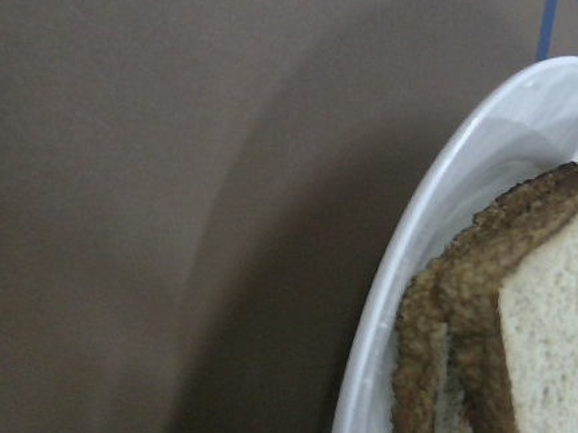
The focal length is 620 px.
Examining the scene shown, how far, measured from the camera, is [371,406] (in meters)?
0.17

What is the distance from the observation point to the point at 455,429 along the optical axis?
0.547 feet

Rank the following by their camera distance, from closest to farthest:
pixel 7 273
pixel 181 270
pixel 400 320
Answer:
pixel 7 273 < pixel 181 270 < pixel 400 320

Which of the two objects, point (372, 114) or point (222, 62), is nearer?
point (222, 62)

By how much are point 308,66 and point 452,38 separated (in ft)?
0.22

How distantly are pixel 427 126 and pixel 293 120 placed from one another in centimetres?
5.7

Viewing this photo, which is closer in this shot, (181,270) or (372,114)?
(181,270)

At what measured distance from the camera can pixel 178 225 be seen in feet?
0.43

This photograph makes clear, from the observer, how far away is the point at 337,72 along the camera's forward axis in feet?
0.52

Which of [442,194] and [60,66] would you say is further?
[442,194]

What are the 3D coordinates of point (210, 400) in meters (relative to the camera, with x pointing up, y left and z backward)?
(-0.042, 0.018, -0.143)

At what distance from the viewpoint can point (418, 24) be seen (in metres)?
0.18

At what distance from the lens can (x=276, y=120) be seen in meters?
0.15

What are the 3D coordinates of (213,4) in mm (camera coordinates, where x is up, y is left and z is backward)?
(44, 16, -130)

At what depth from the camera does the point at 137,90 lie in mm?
120

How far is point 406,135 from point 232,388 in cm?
8.7

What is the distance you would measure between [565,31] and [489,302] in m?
0.16

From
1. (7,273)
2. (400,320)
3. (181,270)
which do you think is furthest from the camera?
(400,320)

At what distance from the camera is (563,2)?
0.25 meters

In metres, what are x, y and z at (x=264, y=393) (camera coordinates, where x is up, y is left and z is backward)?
(-0.044, 0.006, -0.154)

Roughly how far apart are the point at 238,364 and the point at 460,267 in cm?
5.8

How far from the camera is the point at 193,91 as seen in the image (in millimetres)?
129

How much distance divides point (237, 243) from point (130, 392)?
38 mm
